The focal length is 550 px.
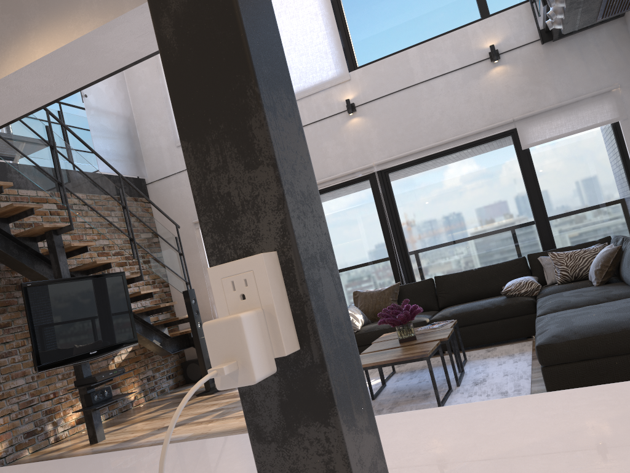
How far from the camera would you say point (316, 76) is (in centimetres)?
677

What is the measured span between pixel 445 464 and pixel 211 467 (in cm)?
42

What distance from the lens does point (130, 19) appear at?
231 centimetres

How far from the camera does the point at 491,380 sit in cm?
374

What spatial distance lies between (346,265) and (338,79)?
2.28m

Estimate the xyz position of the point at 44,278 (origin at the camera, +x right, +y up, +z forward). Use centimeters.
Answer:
(-259, -32, 522)

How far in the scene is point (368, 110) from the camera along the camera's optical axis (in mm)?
6540

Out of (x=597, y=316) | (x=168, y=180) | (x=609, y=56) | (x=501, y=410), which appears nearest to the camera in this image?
(x=501, y=410)

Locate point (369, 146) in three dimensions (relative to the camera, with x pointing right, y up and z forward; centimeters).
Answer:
(65, 118, 655)

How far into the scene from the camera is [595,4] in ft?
13.5

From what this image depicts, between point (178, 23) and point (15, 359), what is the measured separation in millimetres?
5663

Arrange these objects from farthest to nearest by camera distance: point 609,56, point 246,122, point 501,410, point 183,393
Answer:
point 183,393, point 609,56, point 501,410, point 246,122

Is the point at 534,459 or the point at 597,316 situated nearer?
the point at 534,459

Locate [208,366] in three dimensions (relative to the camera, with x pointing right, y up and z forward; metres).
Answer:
(-1.22, -1.39, 6.27)

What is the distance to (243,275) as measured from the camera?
50 cm

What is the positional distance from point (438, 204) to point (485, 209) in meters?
0.53

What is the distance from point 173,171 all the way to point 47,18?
5274 mm

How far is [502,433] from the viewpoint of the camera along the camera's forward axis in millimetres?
732

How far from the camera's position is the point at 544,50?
5.80m

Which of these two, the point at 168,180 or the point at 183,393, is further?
the point at 168,180

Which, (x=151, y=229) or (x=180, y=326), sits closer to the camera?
(x=151, y=229)

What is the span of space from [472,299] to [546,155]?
178 centimetres

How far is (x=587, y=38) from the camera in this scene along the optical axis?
18.5ft
